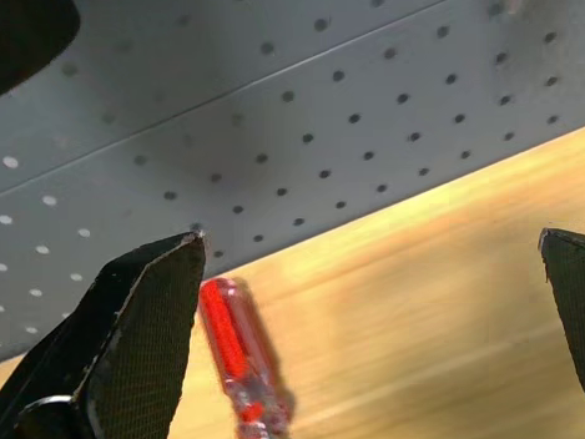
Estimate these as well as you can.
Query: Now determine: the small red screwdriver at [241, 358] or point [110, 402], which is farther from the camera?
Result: The small red screwdriver at [241, 358].
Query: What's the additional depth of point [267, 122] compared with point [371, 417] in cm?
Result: 3.7 centimeters.
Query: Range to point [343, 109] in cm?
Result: 24.7 centimeters.
